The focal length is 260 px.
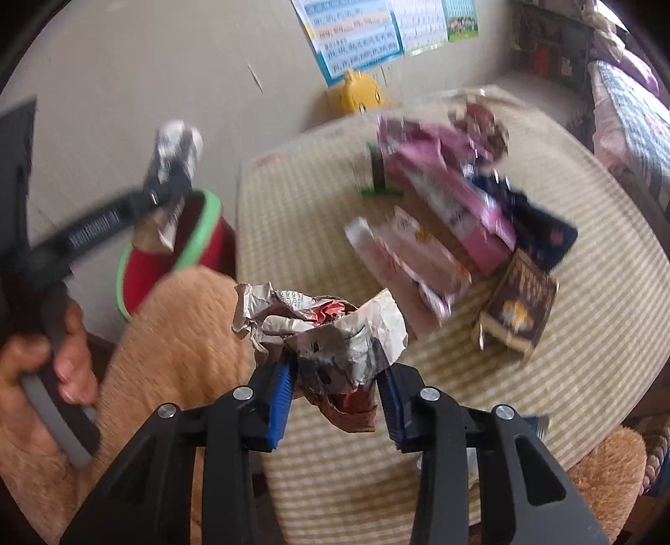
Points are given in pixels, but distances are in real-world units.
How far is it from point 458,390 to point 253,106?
701mm

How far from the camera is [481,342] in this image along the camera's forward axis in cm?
16.0

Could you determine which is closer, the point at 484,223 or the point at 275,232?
the point at 484,223

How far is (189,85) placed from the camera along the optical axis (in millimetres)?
376

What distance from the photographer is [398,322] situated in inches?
4.02

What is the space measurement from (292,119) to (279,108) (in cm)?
5.7

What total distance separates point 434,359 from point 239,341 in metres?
0.17

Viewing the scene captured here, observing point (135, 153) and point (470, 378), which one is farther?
point (135, 153)

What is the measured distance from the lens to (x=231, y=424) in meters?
0.06

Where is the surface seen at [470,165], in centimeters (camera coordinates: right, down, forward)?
(13.5, -11.7, 21.4)

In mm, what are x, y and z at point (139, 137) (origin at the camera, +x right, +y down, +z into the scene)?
(-430, -318, 374)

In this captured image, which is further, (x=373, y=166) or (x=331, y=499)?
(x=373, y=166)

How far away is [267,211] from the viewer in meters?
0.31

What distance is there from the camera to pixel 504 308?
0.16 m

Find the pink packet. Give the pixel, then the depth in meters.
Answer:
(452,197), 0.190 meters

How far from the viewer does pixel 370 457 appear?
0.16 meters

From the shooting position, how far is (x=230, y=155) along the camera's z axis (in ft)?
1.86

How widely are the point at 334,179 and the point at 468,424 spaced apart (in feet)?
0.98
